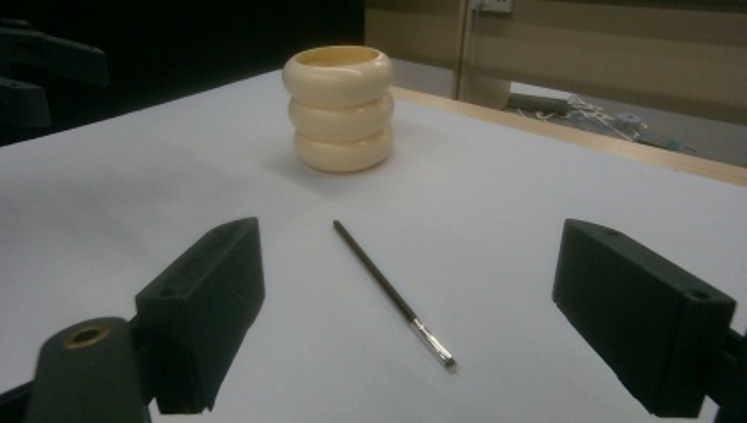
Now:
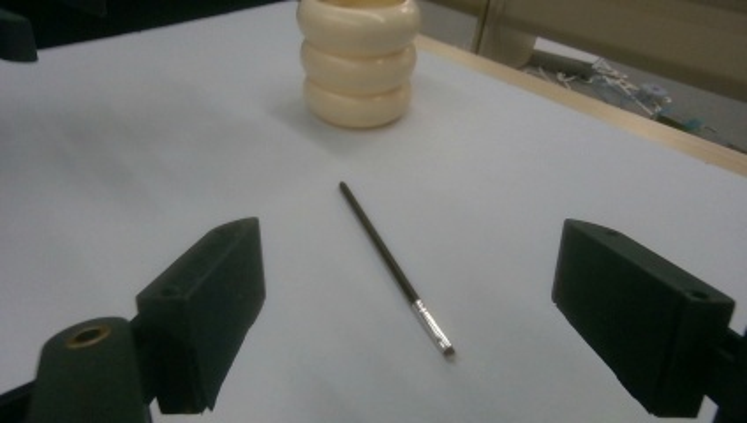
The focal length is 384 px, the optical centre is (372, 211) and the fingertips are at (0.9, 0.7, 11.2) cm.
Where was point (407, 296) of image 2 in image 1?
[405, 316]
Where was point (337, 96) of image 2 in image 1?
[324, 144]
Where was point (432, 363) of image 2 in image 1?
[433, 376]
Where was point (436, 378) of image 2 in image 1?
[439, 389]
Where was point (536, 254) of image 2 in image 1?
[530, 268]
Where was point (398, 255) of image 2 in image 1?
[394, 280]
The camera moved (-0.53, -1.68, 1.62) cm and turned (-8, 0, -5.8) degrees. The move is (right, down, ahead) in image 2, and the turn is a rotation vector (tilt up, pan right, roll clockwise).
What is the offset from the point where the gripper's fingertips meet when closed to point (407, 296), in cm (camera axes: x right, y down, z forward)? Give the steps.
Match in image 1: (405, 316)
Lens distortion: small
Without the rotation = (405, 316) rotated by (8, 0, 5.8) degrees = (396, 263)
Disparity in y = 263 - 296 = -33 px
Pixels from centre = 263 - 211 = 52 px
Depth = (focal length · move down - pixels from centre · move ahead) / disparity = (384 · (-1.68) - 52 · 1.62) / (-33) = (-645.12 - 84.24) / (-33) = -729.36 / (-33) = 22.1 cm
Right of the camera = (x - centre x) · depth / focal length = (407 - 372) · 22.1 / 384 = 2.0 cm
Down from the camera = (y - centre y) · depth / focal length = (296 - 211) · 22.1 / 384 = 4.9 cm
Offset = (right, down, depth) - fingertips = (2.0, 4.9, 22.1) - (0.9, 0.7, 11.2) = (1.1, 4.2, 10.9) cm
Would the fingertips close on that exact spot? no
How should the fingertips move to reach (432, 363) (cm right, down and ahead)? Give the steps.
Match in image 1: (433, 376)
Lens distortion: small
Without the rotation = (433, 376) rotated by (8, 0, 5.8) degrees = (417, 321)
Disparity in y = 321 - 363 = -42 px
Pixels from centre = 321 - 211 = 110 px
Depth = (focal length · move down - pixels from centre · move ahead) / disparity = (384 · (-1.68) - 110 · 1.62) / (-42) = (-645.12 - 178.2) / (-42) = -823.32 / (-42) = 19.6 cm
Right of the camera = (x - centre x) · depth / focal length = (432 - 372) · 19.6 / 384 = 3.1 cm
Down from the camera = (y - centre y) · depth / focal length = (363 - 211) · 19.6 / 384 = 7.8 cm
Offset = (right, down, depth) - fingertips = (3.1, 7.8, 19.6) - (0.9, 0.7, 11.2) = (2.2, 7.1, 8.4) cm
Would the fingertips close on that exact spot? no
